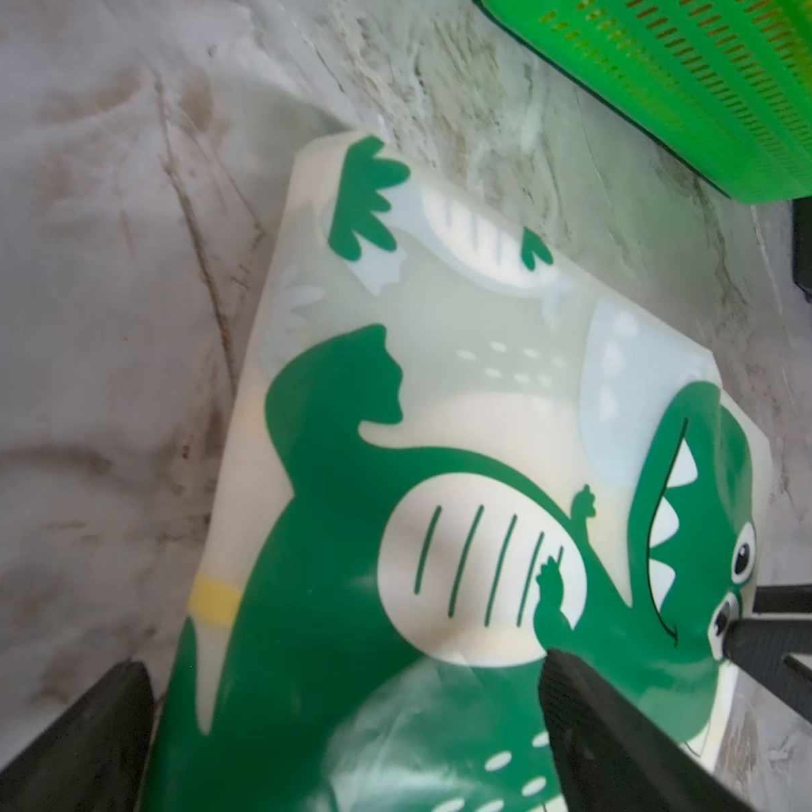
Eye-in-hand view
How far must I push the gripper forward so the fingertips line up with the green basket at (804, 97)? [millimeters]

Around 160 mm.

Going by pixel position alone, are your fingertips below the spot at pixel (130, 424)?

Yes.

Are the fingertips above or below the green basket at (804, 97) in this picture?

Below.

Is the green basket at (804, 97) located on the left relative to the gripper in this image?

No.

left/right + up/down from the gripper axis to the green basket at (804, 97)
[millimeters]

Right 187 mm; up 114 mm.

